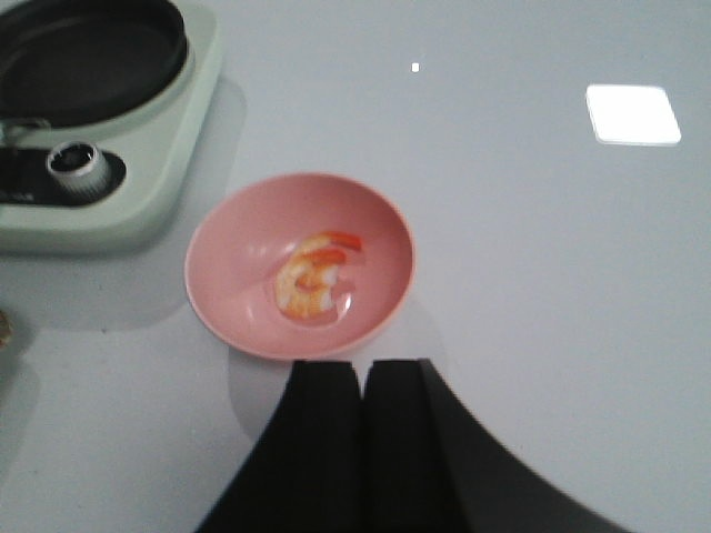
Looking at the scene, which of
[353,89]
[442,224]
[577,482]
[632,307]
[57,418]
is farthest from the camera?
[353,89]

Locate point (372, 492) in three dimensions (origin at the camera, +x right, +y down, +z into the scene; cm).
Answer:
(0.3, 3.5, 8.1)

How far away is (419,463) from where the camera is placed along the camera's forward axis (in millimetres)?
84

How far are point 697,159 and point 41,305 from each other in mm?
504

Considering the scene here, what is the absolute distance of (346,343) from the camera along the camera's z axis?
337 mm

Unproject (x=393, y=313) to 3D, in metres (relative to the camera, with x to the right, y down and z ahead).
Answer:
(0.023, 0.033, 0.297)

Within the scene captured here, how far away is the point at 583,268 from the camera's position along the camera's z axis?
0.384 meters

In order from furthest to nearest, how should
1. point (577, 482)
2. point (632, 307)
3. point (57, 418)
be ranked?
point (632, 307) > point (57, 418) > point (577, 482)

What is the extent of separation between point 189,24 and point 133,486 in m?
0.350

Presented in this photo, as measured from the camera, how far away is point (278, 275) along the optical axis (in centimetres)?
36.4

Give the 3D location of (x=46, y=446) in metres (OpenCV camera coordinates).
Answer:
(-0.178, 0.112, 0.321)

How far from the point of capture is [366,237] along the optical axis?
368 mm

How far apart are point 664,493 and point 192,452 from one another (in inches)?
10.36

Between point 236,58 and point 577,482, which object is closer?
point 577,482

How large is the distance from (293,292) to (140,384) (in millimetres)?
110

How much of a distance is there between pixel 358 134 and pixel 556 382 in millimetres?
251

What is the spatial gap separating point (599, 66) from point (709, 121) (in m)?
0.106

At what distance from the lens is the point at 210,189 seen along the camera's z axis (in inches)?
16.93

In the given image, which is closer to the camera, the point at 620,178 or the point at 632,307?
the point at 632,307

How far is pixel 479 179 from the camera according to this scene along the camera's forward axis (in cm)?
43.3

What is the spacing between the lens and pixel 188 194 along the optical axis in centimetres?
42.7

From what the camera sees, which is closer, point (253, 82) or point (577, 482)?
point (577, 482)

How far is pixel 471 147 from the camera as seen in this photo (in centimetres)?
45.4
